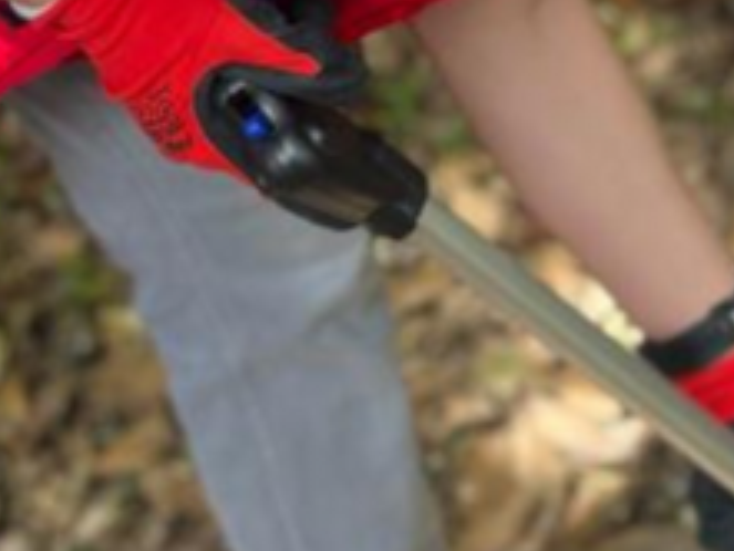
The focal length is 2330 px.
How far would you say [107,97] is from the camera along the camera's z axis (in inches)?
90.2

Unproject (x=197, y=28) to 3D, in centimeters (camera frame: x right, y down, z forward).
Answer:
(-15, -21, 203)

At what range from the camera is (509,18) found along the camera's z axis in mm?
2367

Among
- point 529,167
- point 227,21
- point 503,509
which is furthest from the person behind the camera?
point 503,509

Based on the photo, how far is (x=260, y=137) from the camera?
202 centimetres

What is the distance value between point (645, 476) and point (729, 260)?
0.73m

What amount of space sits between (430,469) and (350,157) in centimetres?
126

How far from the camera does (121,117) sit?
229cm

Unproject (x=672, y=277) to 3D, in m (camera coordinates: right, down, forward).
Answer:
(0.33, 0.00, 2.48)

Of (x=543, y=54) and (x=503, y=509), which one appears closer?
(x=543, y=54)

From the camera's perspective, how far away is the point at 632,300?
2.51 metres

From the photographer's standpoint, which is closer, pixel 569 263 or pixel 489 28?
pixel 489 28

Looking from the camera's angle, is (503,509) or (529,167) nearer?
(529,167)

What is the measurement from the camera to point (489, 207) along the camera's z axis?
341 cm

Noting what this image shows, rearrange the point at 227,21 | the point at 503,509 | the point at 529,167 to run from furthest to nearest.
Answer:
the point at 503,509 > the point at 529,167 > the point at 227,21

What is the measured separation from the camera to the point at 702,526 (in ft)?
8.33

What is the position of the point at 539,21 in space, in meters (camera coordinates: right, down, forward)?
(0.18, -0.26, 2.39)

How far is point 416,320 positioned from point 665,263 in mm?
925

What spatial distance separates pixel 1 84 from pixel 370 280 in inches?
21.5

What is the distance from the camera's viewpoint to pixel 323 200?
2032mm

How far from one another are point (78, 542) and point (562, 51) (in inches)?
46.0

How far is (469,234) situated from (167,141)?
303mm

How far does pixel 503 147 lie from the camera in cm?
247
